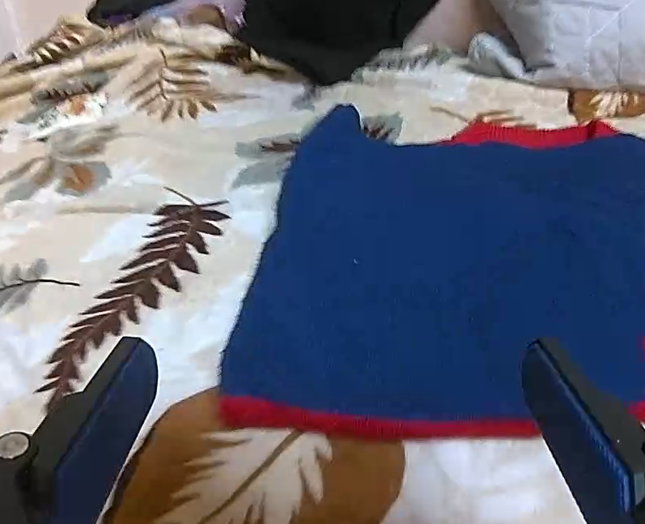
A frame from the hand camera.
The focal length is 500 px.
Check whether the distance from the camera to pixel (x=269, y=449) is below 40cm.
Yes.
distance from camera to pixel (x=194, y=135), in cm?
46.1cm.
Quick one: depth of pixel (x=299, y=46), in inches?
21.3in.
